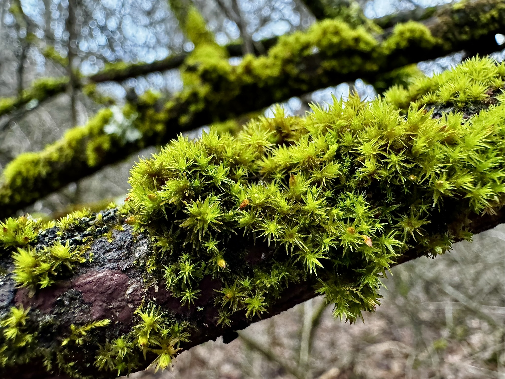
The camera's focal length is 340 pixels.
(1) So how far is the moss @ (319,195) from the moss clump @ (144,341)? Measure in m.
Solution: 0.035m
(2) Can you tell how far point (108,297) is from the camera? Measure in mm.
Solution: 52mm
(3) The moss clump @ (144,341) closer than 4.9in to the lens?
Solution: yes
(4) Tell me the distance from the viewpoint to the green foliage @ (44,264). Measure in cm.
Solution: 5.1cm
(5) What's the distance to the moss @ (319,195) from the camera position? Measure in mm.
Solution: 56mm
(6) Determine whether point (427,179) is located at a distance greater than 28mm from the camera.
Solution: yes
